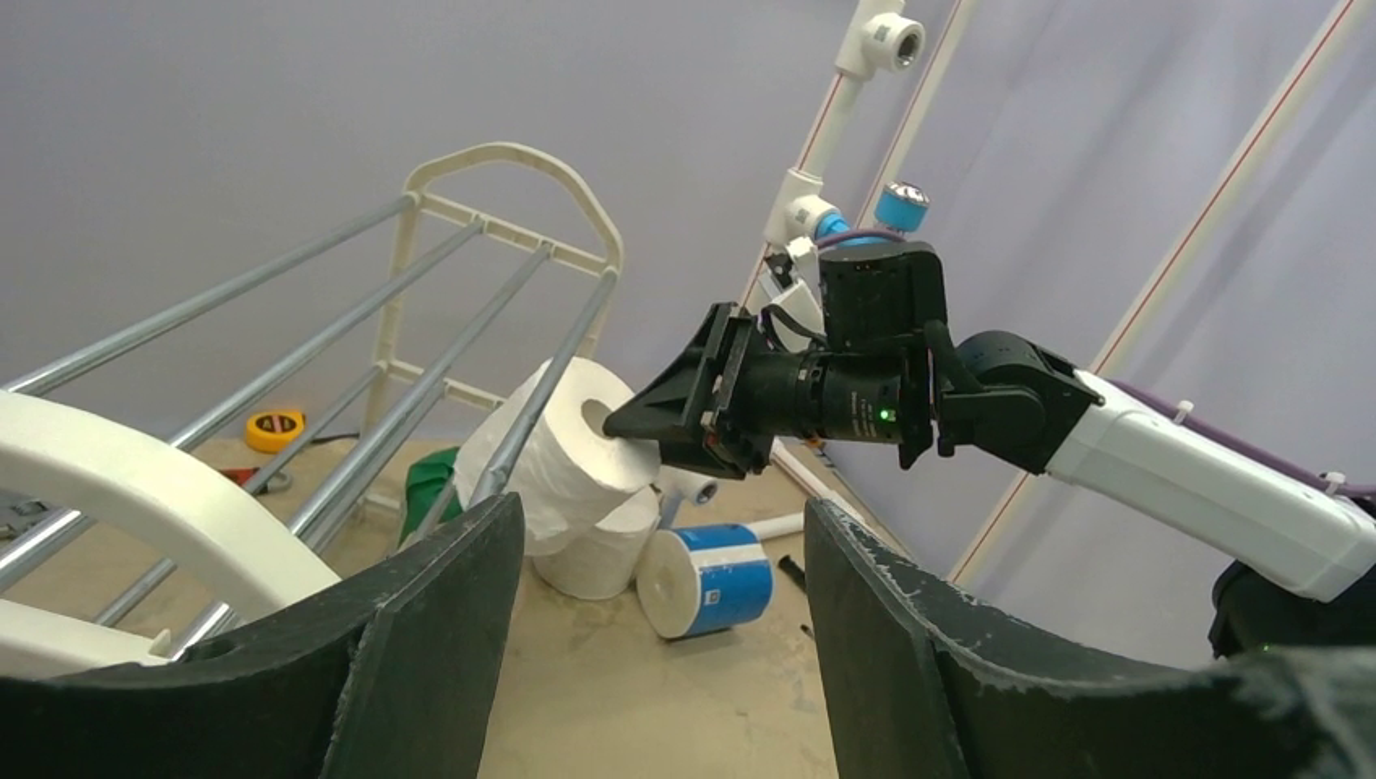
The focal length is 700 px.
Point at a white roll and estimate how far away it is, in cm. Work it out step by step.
Position in the image: (589, 572)
Endpoints: (557, 588), (656, 525)
Size in the image = √((656 - 557)² + (588 - 525)²) = 117 px
Physical size ≈ 12.4 cm
Distance from the camera = focal length · physical size / size in the image = 700 · 12.4 / 117 = 74.2 cm
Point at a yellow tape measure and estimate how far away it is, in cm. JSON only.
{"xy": [275, 426], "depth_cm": 76.8}
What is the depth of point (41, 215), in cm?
59.7
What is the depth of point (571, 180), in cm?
55.0
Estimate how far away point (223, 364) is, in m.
0.73
